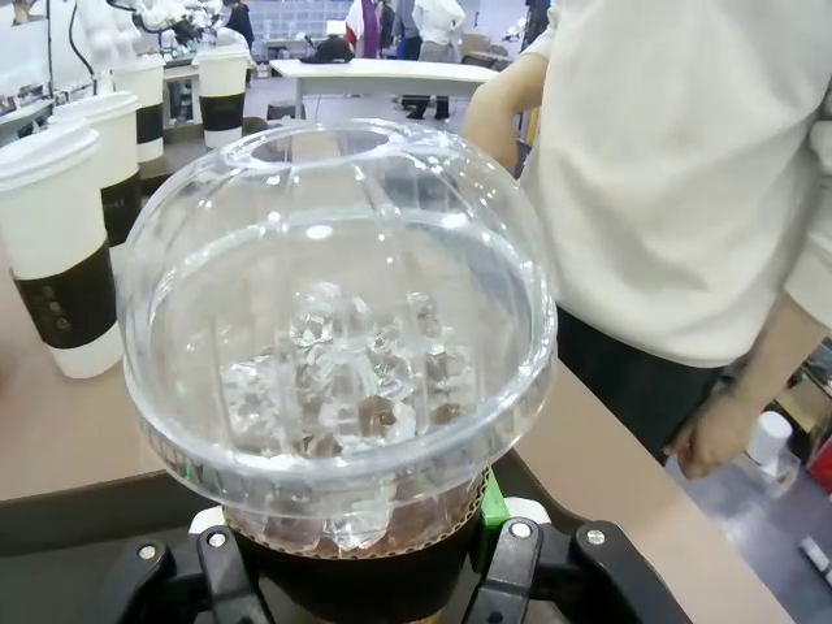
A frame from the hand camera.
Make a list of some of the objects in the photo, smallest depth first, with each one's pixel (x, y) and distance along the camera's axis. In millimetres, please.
1. white paper cup: [53, 233]; 213 mm
2. white paper cup: [116, 170]; 336 mm
3. white paper cup: [143, 77]; 557 mm
4. white paper cup: [222, 70]; 610 mm
5. white paper cup: [772, 432]; 1226 mm
6. white table: [360, 76]; 1707 mm

